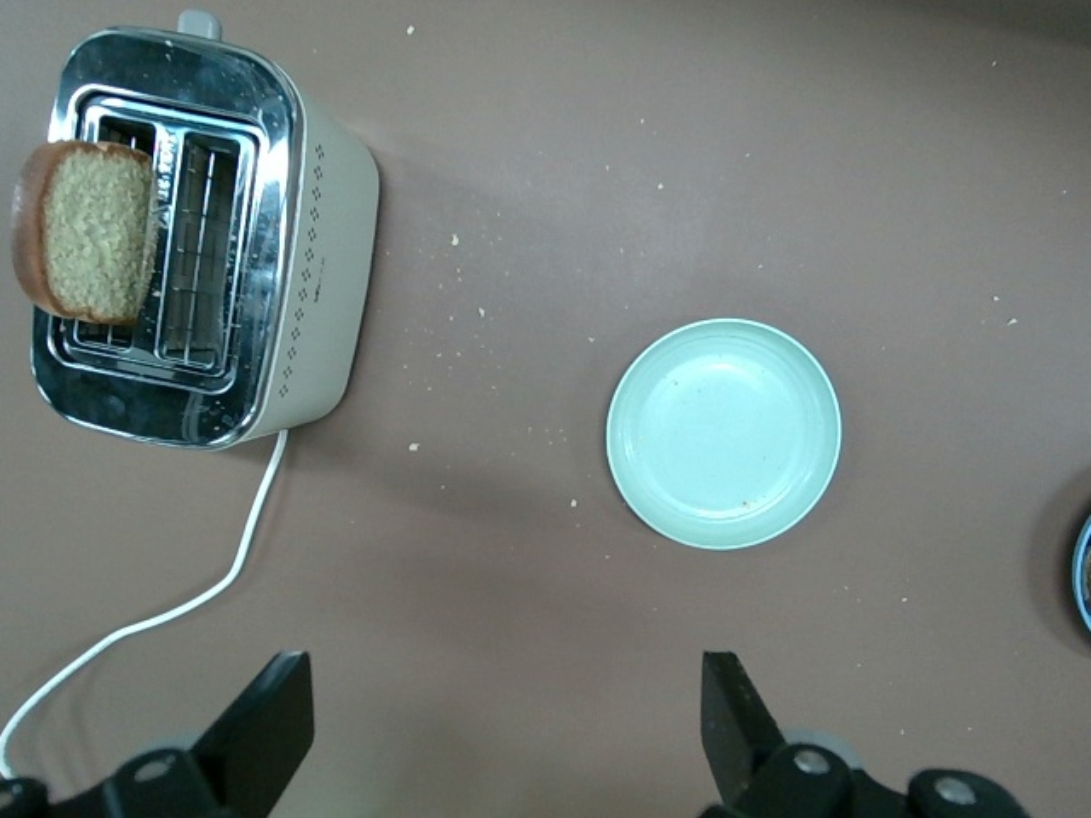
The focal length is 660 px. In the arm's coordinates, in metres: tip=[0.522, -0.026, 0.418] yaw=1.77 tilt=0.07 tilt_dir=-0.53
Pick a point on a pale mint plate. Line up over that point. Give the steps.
Pale mint plate: at (725, 435)
Spot straight below the gripper: (562, 419)
Gap right in the picture: about 0.142 m
Gap up in the picture: about -0.015 m
Picture right, in the arm's axes = (cos(yaw), sin(yaw)) = (cos(1.77), sin(1.77)) = (-0.198, 0.980)
Picture up, in the arm's axes = (-sin(yaw), cos(yaw)) = (-0.980, -0.198)
Move = gap right * picture right + gap up * picture up = 0.142 * (-0.198, 0.980) + (-0.015) * (-0.980, -0.198) = (-0.013, 0.142) m
Target = tip + move = (0.522, -0.026) + (-0.013, 0.142) = (0.509, 0.116) m
Length of the move = sqrt((-0.013)^2 + 0.142^2) = 0.143 m
Lined up before the move (within 0.02 m)? 0.143 >= 0.02, so no
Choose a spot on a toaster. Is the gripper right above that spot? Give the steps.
Toaster: at (316, 256)
Spot straight below the gripper: (562, 419)
Gap right in the picture: about -0.159 m
Gap up in the picture: about 0.132 m
Picture right, in the arm's axes = (cos(yaw), sin(yaw)) = (cos(1.77), sin(1.77)) = (-0.198, 0.980)
Picture up, in the arm's axes = (-sin(yaw), cos(yaw)) = (-0.980, -0.198)
Move = gap right * picture right + gap up * picture up = -0.159 * (-0.198, 0.980) + 0.132 * (-0.980, -0.198) = (-0.098, -0.182) m
Target = tip + move = (0.522, -0.026) + (-0.098, -0.182) = (0.424, -0.208) m
Length of the move = sqrt((-0.098)^2 + (-0.182)^2) = 0.207 m
Lined up (within 0.02 m)? 0.207 >= 0.02, so no
